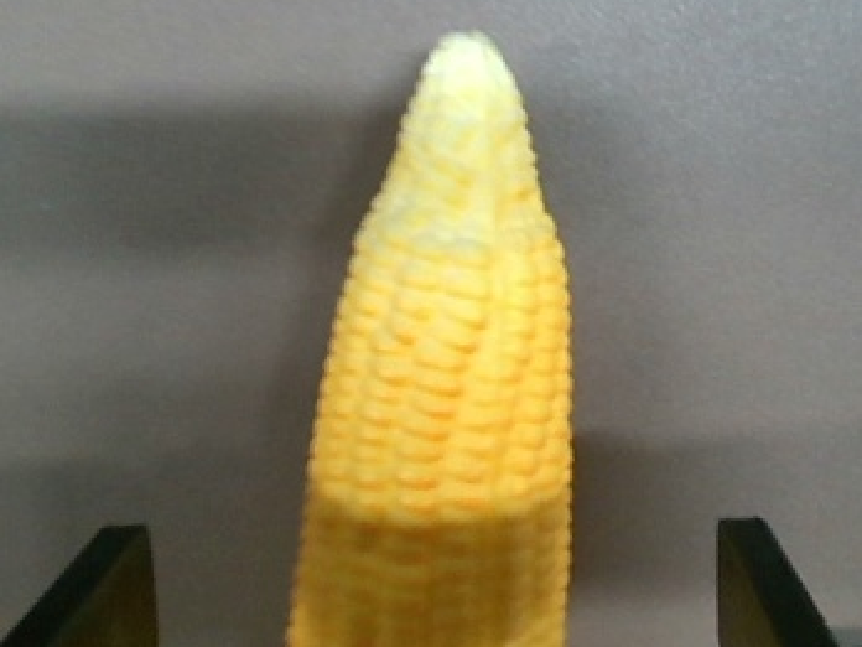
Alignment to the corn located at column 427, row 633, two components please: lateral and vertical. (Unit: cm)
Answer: Left by 0.0 cm, down by 0.2 cm.
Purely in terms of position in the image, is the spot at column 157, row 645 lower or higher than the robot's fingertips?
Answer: Lower.
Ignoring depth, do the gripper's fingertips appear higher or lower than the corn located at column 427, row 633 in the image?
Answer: Higher.
